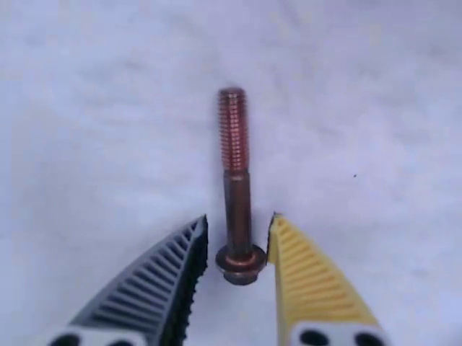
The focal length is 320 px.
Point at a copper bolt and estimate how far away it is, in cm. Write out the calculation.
Pixel: (241, 259)
Edges: (240, 89), (240, 285)
Span in pixels = 285 - 89 = 196 px
Actual span ≈ 7.3 cm
Depth = focal length · actual span / span in pixels = 320 · 7.3 / 196 = 11.9 cm
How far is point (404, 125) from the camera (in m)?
0.13
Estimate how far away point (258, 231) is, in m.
0.14
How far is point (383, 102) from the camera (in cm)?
12.2
